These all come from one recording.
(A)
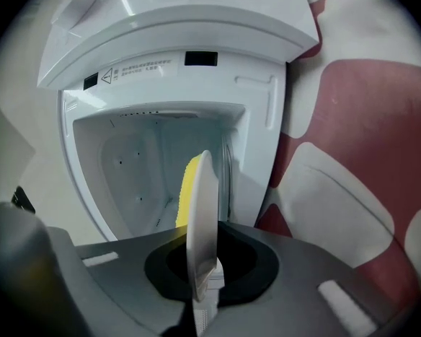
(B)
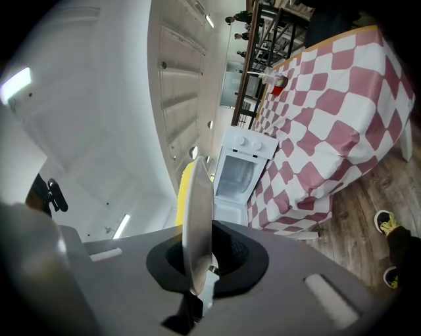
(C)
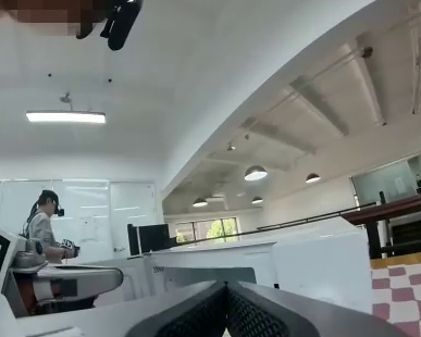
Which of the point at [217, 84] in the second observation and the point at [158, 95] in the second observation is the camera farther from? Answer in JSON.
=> {"answer": "point at [217, 84] in the second observation"}
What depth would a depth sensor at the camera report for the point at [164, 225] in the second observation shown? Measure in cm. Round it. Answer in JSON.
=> {"answer_cm": 290}
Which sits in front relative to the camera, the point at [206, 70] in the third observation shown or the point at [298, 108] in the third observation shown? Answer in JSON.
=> {"answer": "point at [206, 70] in the third observation shown"}
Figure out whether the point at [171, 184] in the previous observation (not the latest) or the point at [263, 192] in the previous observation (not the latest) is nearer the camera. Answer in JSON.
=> {"answer": "point at [263, 192] in the previous observation (not the latest)"}
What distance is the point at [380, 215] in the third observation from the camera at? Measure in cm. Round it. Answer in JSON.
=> {"answer_cm": 52}
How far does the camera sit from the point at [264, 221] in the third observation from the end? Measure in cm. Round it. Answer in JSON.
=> {"answer_cm": 13}
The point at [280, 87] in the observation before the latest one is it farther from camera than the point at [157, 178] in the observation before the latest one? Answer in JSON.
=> {"answer": false}
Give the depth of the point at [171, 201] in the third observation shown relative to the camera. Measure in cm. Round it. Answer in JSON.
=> {"answer_cm": 485}
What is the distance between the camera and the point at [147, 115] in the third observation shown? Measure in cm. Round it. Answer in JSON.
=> {"answer_cm": 325}
